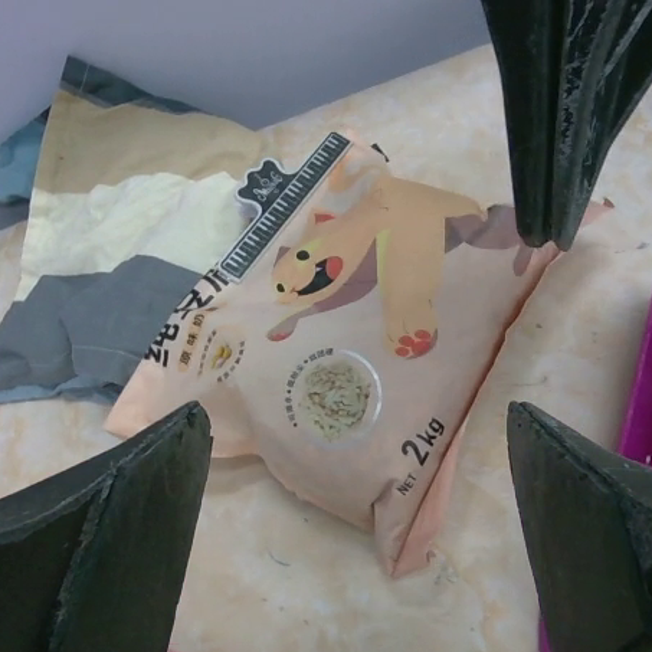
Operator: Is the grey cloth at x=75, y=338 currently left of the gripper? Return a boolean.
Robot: true
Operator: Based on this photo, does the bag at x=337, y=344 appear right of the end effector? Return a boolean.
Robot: false
